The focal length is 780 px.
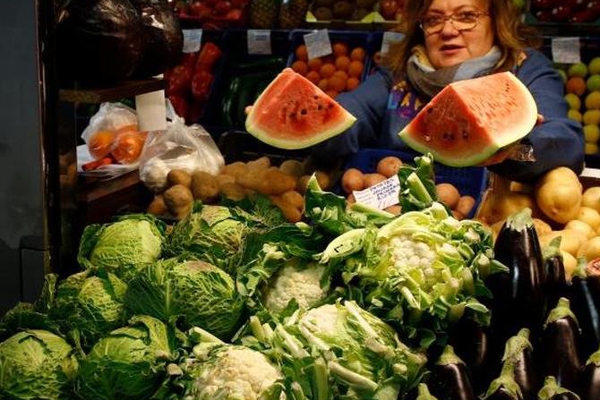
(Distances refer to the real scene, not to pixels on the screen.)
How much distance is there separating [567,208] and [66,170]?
165 cm

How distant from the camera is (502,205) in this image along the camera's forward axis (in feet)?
9.21

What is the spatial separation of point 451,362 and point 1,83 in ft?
4.78

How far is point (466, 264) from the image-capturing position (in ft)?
5.96

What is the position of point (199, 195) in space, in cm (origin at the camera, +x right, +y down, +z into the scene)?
(-36, -2, 277)

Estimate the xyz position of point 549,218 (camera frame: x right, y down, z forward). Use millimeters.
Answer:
(858, 64, 2787)

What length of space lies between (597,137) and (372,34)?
1.53 meters

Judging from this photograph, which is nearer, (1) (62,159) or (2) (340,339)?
(2) (340,339)

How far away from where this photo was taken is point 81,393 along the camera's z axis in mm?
1571

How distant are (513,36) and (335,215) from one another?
1649 millimetres

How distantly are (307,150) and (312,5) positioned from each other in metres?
2.63

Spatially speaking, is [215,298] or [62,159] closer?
[215,298]

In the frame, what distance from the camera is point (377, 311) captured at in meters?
1.73

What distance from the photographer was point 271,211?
2.51 m

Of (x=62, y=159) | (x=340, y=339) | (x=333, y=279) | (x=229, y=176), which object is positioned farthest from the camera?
(x=229, y=176)

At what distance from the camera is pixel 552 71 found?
10.7ft

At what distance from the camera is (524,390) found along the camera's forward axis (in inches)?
61.0

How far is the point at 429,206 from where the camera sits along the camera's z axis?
6.55 ft

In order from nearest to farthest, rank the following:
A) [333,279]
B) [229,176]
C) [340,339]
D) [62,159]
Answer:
[340,339] → [333,279] → [62,159] → [229,176]

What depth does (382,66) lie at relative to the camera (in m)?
3.56

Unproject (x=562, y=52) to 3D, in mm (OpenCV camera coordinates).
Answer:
(1646, -932, 5051)

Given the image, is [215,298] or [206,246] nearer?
[215,298]

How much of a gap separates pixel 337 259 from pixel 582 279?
0.59 meters
